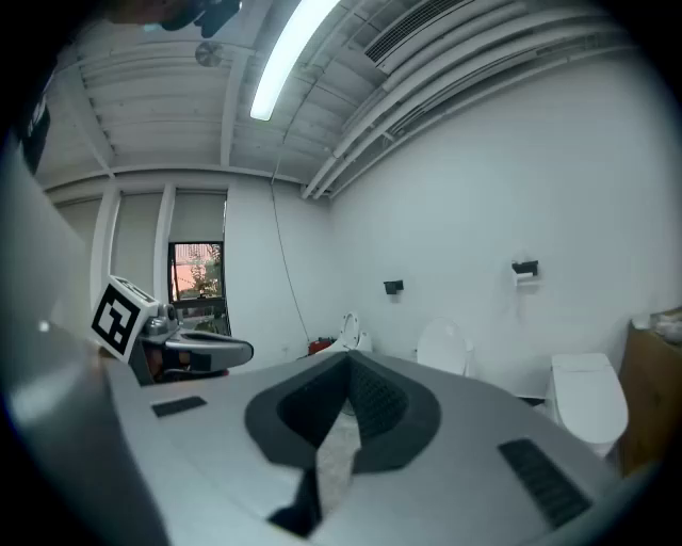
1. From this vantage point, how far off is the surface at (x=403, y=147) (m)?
About 1.442 metres.
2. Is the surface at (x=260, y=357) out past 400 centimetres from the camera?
No.
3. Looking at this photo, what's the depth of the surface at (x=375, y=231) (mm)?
About 1863 millimetres from the camera.
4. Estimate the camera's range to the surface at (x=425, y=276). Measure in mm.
That's 1394 millimetres.
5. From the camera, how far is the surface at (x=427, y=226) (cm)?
Its depth is about 134.3 centimetres.
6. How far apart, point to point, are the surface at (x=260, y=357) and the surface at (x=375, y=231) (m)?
They're about 2.107 metres apart.
